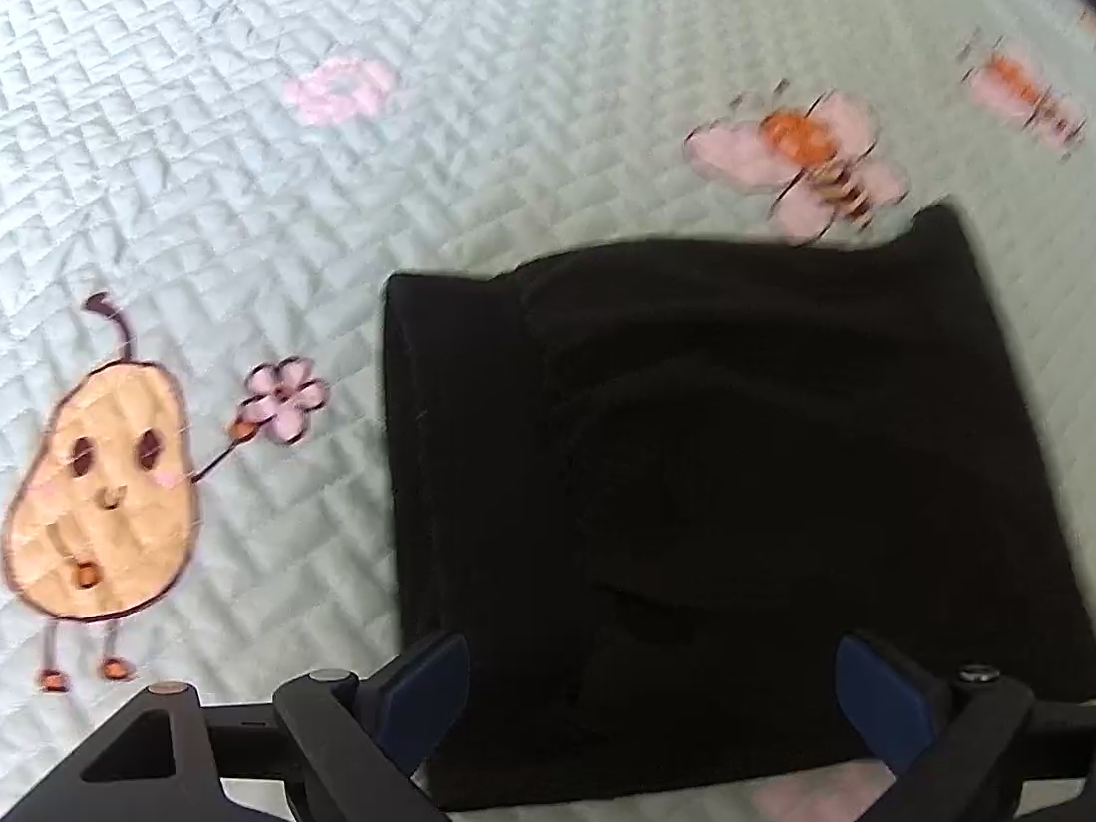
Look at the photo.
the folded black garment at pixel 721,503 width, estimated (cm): 18.4
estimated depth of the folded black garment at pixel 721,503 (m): 0.220
